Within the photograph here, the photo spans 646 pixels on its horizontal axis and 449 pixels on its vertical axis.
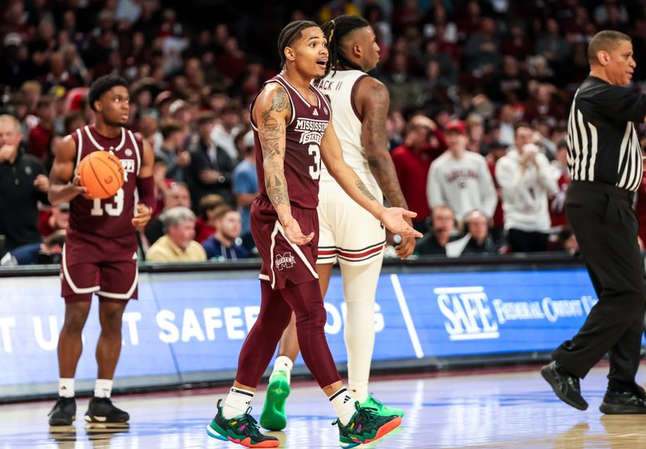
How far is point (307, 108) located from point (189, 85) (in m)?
24.7

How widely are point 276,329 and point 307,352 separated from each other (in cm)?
49

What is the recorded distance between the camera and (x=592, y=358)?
571 inches

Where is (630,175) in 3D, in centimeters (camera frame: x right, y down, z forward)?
(198, -31, 1464)

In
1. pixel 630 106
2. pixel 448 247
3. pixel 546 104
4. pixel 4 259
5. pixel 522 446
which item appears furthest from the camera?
pixel 546 104

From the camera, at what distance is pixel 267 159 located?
11930 millimetres

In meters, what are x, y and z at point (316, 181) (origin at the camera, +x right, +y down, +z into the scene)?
(-0.04, -0.24, 12.60)

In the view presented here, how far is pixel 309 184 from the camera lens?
41.0 ft

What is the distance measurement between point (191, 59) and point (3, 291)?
1929 centimetres

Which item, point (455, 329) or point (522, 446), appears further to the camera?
point (455, 329)

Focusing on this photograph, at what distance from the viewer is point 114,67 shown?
3541 cm

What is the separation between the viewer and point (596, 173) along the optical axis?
14.6m

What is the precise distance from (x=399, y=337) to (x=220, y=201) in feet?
13.2

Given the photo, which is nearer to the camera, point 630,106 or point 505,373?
point 630,106

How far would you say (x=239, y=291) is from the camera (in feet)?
66.3

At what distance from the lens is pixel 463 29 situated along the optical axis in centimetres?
4691

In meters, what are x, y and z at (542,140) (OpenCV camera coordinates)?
(3.38, -1.30, 35.00)

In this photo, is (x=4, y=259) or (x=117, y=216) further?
(x=4, y=259)

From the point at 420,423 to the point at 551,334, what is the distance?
8793 mm

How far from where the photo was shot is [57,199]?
15.3m

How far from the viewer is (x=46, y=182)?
20237 mm

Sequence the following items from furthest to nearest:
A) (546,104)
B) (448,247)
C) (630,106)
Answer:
(546,104) > (448,247) > (630,106)

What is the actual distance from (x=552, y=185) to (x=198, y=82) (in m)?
9.56
